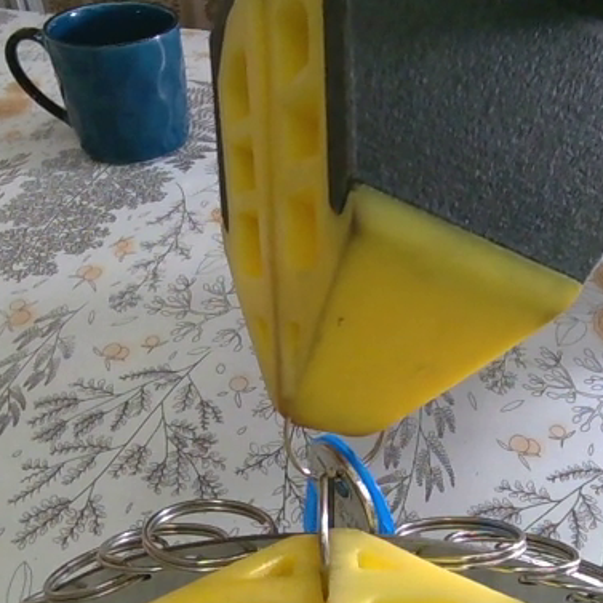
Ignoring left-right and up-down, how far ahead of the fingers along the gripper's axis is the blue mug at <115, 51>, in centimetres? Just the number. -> 35.1
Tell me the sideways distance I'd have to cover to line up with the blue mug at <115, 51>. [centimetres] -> left 12.7
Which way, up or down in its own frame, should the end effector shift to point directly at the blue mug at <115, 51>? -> up
